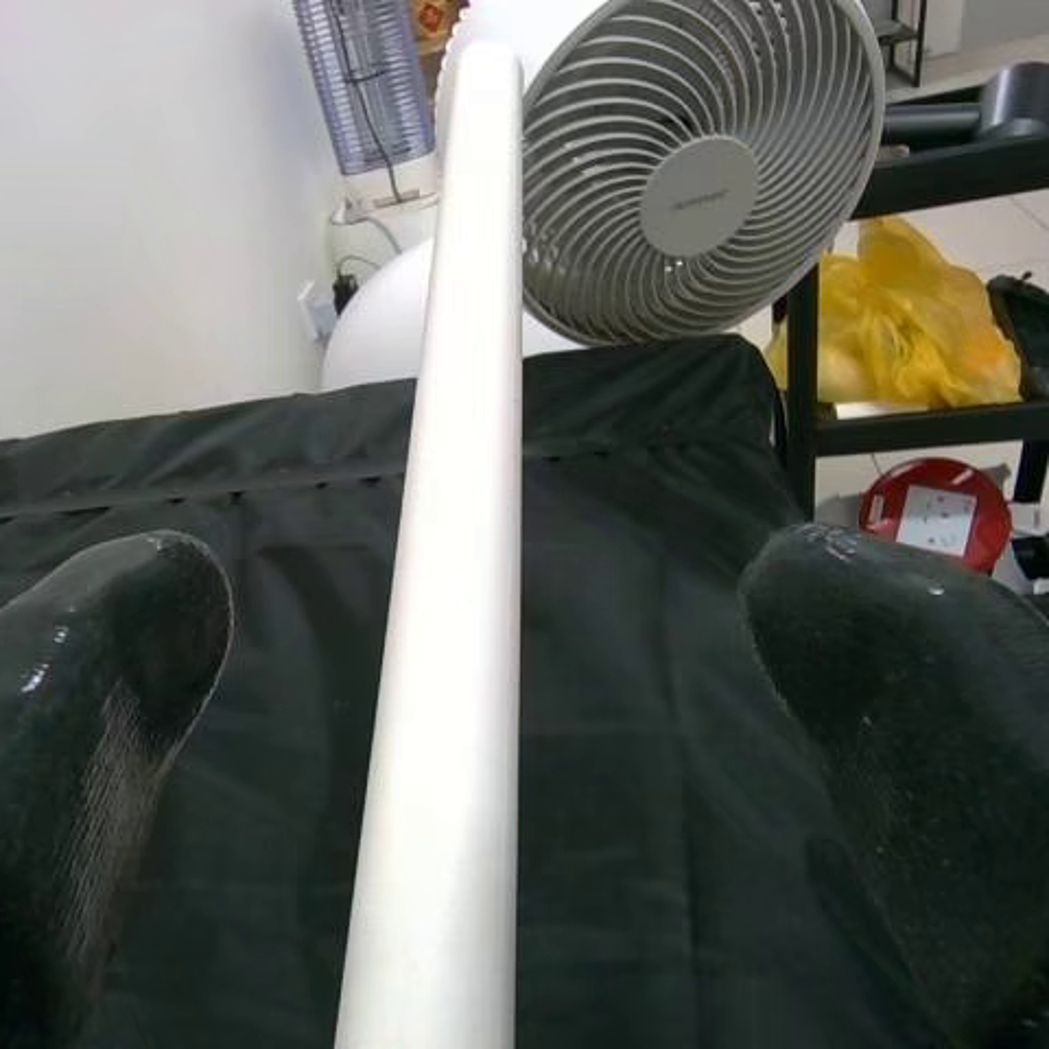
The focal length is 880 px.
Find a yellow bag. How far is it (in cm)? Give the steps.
Location: (910, 337)
Endpoints: (918, 403), (922, 234)
Size in pixels = √((922 - 918)² + (403 - 234)²) = 169 px
Physical size ≈ 18.9 cm
Depth = focal length × physical size / size in pixels = 880 × 18.9 / 169 = 98.4 cm
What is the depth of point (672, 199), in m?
0.520
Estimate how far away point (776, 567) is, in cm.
9.7
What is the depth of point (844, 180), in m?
0.546
